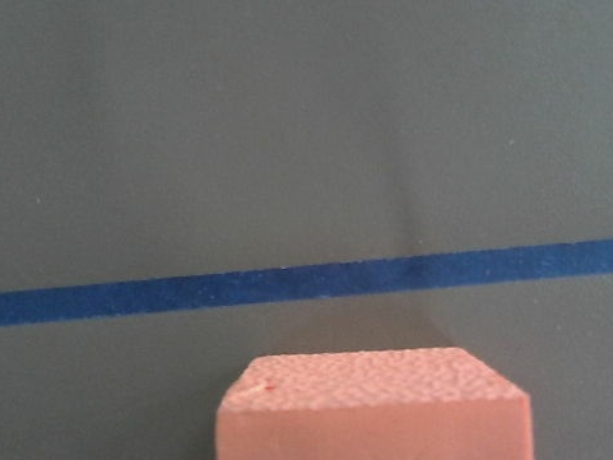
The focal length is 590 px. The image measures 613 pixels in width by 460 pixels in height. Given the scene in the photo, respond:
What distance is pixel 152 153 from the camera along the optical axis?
0.574 feet

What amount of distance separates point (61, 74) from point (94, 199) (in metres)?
0.04

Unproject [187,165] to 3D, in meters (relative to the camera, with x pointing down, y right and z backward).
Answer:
(-0.019, -0.034, -0.174)

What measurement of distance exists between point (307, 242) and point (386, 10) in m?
0.07

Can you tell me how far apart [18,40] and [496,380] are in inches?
6.43

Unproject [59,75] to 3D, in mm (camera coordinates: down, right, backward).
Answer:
(-45, -73, -177)

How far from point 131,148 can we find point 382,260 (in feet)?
0.26

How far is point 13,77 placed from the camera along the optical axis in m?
0.18

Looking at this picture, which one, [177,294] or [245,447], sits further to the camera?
[177,294]

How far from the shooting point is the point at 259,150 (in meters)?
0.17

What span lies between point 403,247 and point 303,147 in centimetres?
4.1

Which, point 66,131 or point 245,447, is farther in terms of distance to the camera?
point 66,131

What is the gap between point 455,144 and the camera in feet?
0.56

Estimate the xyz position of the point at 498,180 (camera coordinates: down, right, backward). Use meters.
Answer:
(-0.014, 0.056, -0.169)

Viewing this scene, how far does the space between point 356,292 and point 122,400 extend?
73 mm

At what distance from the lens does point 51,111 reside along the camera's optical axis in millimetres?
177

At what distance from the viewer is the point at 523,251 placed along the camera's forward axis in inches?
6.61

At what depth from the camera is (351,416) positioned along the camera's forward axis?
0.11 m

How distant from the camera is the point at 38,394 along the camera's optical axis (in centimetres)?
17.2

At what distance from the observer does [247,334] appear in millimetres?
170
